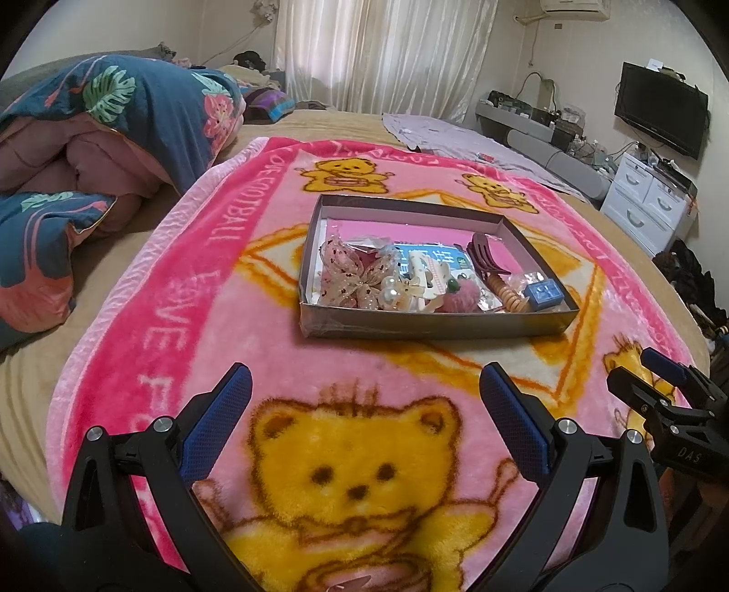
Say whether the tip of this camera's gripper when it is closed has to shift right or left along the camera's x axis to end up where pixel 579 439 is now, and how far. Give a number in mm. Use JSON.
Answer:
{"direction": "right", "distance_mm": 63}

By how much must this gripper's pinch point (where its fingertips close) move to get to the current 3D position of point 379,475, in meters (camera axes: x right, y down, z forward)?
(0.011, 0.085, 0.022)

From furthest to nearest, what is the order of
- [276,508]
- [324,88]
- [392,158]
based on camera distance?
[324,88]
[392,158]
[276,508]

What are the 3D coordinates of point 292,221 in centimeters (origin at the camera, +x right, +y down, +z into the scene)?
(-10.3, -10.0, 39.0)

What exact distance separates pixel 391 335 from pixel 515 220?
42.9 centimetres

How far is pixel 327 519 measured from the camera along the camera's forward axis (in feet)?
0.414

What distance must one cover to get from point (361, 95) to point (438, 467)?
285.3 cm

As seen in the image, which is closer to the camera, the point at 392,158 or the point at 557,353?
the point at 557,353

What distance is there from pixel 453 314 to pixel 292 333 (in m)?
0.140

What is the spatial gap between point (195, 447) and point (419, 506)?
0.479 ft

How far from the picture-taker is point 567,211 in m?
0.637

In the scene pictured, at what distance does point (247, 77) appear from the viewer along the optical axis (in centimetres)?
158.7

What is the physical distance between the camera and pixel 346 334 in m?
0.238

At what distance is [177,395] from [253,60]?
283.3 centimetres

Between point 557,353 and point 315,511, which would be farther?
point 557,353

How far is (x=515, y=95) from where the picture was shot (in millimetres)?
2250

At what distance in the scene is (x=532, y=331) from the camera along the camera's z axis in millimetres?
261

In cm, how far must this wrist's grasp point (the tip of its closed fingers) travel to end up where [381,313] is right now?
9.2

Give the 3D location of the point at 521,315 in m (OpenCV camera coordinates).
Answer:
(0.151, 0.024, 0.237)

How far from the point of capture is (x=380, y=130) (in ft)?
3.417

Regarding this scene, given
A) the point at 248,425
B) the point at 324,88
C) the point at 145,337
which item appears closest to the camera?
the point at 248,425

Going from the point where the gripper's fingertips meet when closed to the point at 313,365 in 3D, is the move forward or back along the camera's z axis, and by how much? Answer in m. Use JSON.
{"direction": "forward", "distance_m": 0.087}

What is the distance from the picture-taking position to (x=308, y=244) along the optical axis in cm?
28.7

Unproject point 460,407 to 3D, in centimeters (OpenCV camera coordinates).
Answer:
(7.6, 9.2, 19.7)

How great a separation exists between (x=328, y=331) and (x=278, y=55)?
9.341ft

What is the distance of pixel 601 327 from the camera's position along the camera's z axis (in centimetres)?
28.8

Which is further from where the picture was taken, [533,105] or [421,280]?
[533,105]
